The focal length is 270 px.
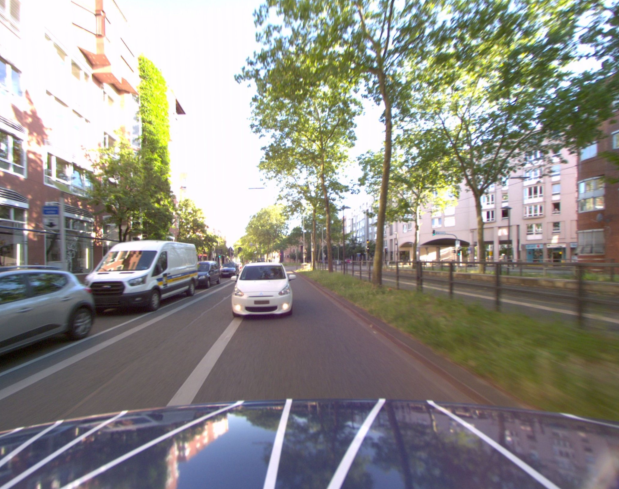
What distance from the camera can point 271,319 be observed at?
22.2ft

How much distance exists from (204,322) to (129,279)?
2.74 m

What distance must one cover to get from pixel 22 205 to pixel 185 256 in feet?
31.3

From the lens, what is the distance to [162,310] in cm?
931

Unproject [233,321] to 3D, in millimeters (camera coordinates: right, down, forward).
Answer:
(-2100, 2094, 7168)

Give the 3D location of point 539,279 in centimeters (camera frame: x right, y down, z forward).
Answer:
(1186, 187, 1514)

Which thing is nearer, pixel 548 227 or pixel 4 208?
pixel 4 208

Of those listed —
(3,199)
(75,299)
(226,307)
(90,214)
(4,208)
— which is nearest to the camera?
(75,299)

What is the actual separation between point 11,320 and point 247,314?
4502 mm

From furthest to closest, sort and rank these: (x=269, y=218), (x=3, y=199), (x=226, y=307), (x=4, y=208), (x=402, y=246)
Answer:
(x=269, y=218)
(x=402, y=246)
(x=4, y=208)
(x=3, y=199)
(x=226, y=307)

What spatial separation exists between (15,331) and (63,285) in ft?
4.80

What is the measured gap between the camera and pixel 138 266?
9.54 metres

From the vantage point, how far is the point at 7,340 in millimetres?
3747

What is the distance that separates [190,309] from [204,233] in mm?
28448

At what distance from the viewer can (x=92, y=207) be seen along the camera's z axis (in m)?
18.3

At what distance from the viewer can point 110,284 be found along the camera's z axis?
746 cm

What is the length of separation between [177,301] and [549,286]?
56.3ft

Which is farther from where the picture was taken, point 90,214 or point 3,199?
point 90,214

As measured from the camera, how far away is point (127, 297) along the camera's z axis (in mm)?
7468

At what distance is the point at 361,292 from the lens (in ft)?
33.0

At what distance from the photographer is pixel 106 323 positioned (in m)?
7.24

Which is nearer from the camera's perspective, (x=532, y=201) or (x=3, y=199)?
(x=3, y=199)

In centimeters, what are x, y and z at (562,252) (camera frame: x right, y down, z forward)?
(3816, 138, 4496)
